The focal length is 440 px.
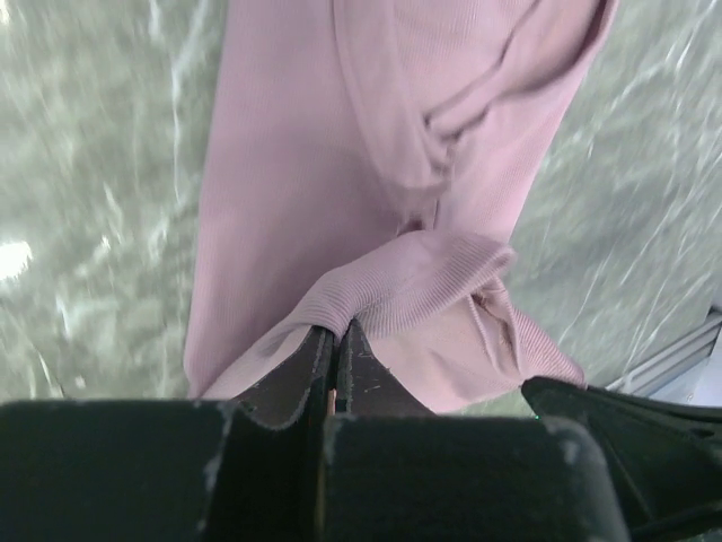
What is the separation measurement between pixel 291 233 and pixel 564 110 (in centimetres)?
17.9

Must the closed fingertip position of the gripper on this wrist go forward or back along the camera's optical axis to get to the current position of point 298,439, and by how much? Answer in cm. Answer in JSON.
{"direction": "back", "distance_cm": 9.7}

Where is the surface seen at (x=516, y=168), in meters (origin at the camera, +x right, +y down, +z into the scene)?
(0.094, -0.063, 0.264)

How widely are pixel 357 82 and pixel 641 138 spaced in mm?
236

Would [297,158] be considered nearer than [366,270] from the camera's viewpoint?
No

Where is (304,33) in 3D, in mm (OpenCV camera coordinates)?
(-23, -100, 182)

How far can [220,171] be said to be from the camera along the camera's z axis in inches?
7.48

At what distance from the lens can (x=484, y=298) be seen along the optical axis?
204 millimetres

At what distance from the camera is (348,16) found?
18.7cm

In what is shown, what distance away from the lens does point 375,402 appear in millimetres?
79

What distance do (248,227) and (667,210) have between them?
1.190 feet

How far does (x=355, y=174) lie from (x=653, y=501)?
20.0 centimetres

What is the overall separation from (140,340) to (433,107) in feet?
0.605

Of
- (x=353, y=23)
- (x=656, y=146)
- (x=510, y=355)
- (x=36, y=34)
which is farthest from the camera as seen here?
(x=656, y=146)

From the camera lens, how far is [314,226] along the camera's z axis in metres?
0.223

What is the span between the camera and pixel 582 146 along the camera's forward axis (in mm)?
291

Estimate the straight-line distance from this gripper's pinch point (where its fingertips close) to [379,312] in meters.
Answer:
0.020

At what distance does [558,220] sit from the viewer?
0.314 meters

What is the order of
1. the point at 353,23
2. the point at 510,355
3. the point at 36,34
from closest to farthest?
the point at 36,34 → the point at 353,23 → the point at 510,355

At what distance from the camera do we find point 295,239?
222mm

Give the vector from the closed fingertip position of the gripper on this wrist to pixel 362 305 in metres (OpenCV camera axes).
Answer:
(0.007, -0.006, 0.008)

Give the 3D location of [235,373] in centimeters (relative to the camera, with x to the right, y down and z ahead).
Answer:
(-6.2, 5.0, 22.0)

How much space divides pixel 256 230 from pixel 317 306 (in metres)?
0.079

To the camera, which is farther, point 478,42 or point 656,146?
point 656,146

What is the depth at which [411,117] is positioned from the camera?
8.58 inches

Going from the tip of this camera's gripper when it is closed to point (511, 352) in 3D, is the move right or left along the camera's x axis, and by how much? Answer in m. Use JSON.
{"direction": "right", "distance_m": 0.081}

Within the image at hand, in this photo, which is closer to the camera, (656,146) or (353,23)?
(353,23)
